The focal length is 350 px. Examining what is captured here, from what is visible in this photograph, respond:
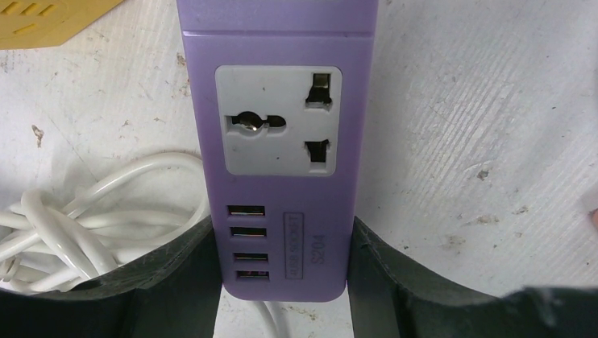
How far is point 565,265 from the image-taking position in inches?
5.69

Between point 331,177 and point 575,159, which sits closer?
point 331,177

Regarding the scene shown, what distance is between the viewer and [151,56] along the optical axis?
15.1 centimetres

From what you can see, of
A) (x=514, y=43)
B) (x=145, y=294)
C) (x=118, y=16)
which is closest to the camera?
(x=145, y=294)

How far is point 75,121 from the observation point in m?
0.17

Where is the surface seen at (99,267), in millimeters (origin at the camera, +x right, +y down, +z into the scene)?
(-85, 42, 145)

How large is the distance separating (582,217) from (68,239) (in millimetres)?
211

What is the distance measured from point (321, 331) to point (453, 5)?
0.16 metres

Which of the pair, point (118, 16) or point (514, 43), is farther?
point (118, 16)

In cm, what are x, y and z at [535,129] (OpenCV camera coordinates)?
(8.8, -1.5, 13.0)

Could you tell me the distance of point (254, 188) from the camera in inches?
4.46

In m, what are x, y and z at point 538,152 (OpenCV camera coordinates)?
(0.091, -0.006, 0.132)

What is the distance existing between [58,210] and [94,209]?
0.81 inches

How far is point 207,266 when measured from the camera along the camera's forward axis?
0.372 feet

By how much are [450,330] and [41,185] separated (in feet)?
0.71

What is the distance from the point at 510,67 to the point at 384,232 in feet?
0.27

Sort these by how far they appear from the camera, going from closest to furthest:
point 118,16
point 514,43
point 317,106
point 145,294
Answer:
point 145,294 → point 317,106 → point 514,43 → point 118,16

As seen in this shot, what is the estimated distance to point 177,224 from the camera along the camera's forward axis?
171 millimetres

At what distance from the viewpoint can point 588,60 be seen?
119 mm

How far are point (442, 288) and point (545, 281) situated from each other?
0.11m

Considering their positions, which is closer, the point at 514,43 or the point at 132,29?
the point at 514,43

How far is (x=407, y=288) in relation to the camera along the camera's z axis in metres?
0.07

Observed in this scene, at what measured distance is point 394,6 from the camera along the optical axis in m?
0.13
